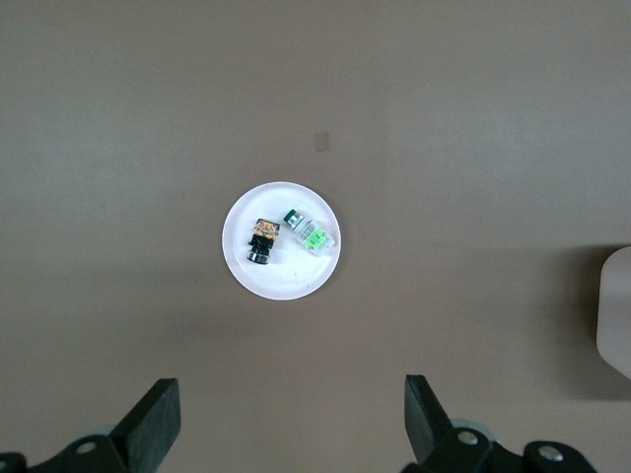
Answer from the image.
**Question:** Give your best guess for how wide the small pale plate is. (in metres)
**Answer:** 0.188m

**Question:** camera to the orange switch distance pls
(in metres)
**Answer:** 0.583m

